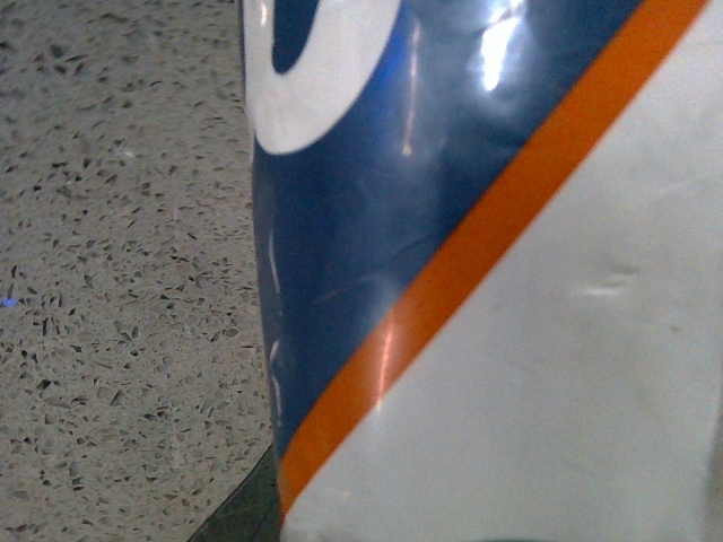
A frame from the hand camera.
How far does the surface at (218, 333) lie from the point of view of this shot? Give it in millimeters.

Around 129 millimetres.

Estimate how far from the lens the surface at (86, 210) is. Give it in millimeters.

Around 111 millimetres.

How much is the distance from the surface at (472, 259) to the surface at (86, 210)? Give it in millimeters.

Around 102 millimetres.

Tell me whether the surface at (157, 160) is closer to the camera than the surface at (247, 451). Write 1 for yes and 0 for no.

1

